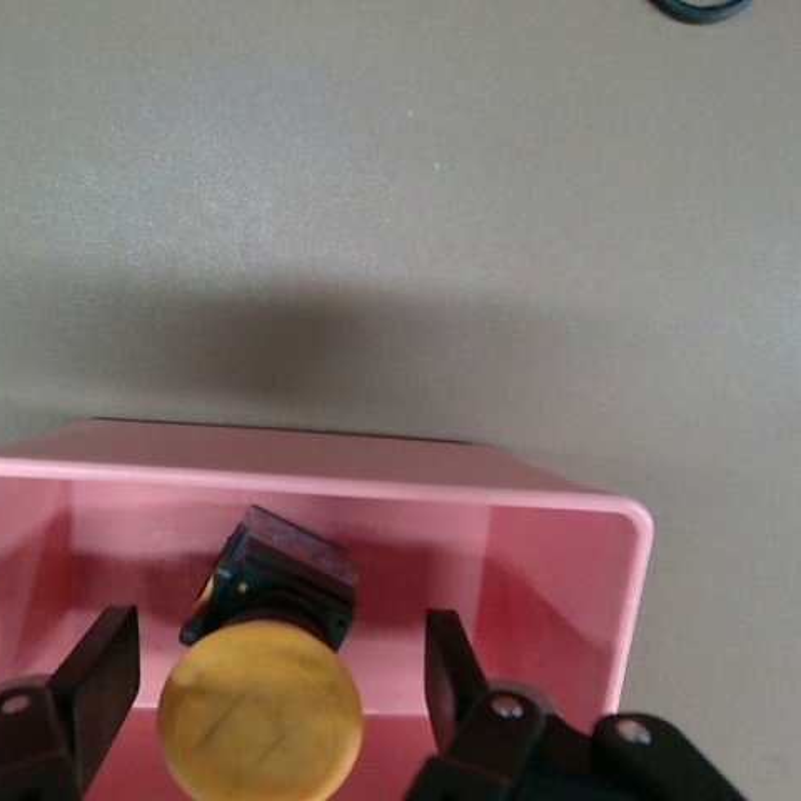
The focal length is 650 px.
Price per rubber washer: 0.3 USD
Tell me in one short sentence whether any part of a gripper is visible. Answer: Yes, dark gripper fingers are visible at the bottom of the photo.
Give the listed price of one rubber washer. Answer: 0.3 USD
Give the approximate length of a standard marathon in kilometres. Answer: About 42.2 kilometres
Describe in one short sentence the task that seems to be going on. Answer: A gripper seems to be picking up or placing an object with a round yellow top in a container.
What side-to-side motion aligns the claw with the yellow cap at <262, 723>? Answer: 0.2 cm to the left.
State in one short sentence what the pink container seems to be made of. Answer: The pink container seems to be made of plastic.
